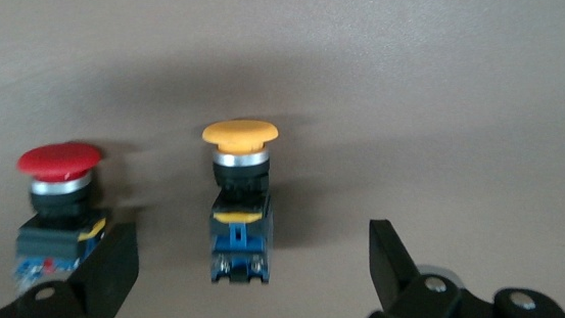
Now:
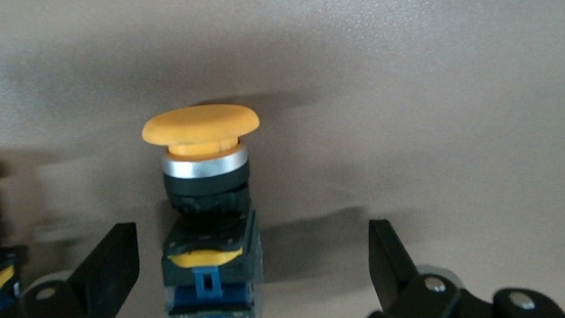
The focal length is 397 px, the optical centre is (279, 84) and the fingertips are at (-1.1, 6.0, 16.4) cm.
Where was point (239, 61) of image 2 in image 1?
[269, 87]
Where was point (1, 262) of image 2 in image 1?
[98, 216]
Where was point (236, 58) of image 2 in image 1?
[265, 88]
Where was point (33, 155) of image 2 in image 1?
[123, 146]
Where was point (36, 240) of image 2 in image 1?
[118, 205]
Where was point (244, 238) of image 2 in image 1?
[263, 208]
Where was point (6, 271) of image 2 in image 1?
[102, 221]
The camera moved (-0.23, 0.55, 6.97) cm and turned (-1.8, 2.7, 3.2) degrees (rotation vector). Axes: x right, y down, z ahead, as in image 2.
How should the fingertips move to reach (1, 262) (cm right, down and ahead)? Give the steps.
In image 1: (98, 216)
Lens distortion: small
Corrected for the turn = (98, 216) rotated by (1.8, -2.7, -3.2) degrees = (84, 216)
Disparity in x = 84 - 1 = 83 px
Pixels from centre = 84 - 279 = -195 px
Depth = (focal length * move right - pixels from centre * move ahead) / disparity = (397 * (-0.23) - (-195) * 6.97) / 83 = (-91.31 - (-1359.15)) / 83 = 1267.84 / 83 = 15.3 cm
Right of the camera ~ -10.9 cm
Down from the camera ~ 6.9 cm
From the fingertips = (right, down, depth) - fingertips = (-10.9, 6.9, 15.3) - (-1.1, 6.0, 16.4) = (-9.8, 0.9, -1.1) cm
Between the fingers? no
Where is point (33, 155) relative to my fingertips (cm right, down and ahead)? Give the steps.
In image 1: (123, 146)
Lens distortion: small
Corrected for the turn = (123, 146) rotated by (1.8, -2.7, -3.2) degrees = (105, 144)
Disparity in x = 105 - 33 = 72 px
Pixels from centre = 105 - 279 = -174 px
Depth = (focal length * move right - pixels from centre * move ahead) / disparity = (397 * (-0.23) - (-174) * 6.97) / 72 = (-91.31 - (-1212.78)) / 72 = 1121.47 / 72 = 15.6 cm
Right of the camera = (x - centre x) * depth / focal length = (33 - 279) * 15.6 / 397 = -9.7 cm
Down from the camera = (y - centre y) * depth / focal length = (155 - 84) * 15.6 / 397 = 2.8 cm
From the fingertips = (right, down, depth) - fingertips = (-9.7, 2.8, 15.6) - (-1.1, 6.0, 16.4) = (-8.6, -3.2, -0.8) cm
Between the fingers? no
